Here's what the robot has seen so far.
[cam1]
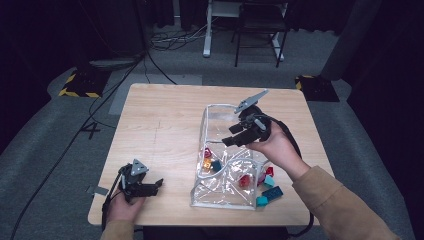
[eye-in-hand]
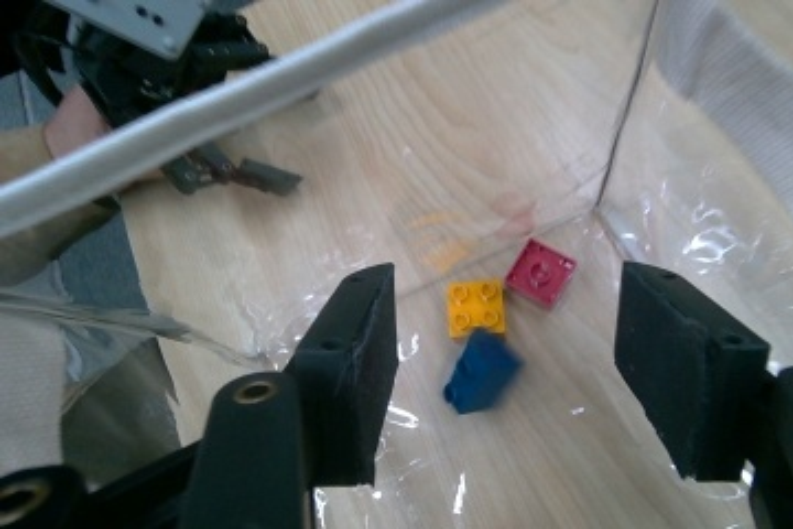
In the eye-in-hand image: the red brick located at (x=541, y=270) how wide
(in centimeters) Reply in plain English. Roughly 3.1 centimeters.
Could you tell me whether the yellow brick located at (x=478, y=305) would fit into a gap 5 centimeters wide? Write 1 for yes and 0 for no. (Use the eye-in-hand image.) 1
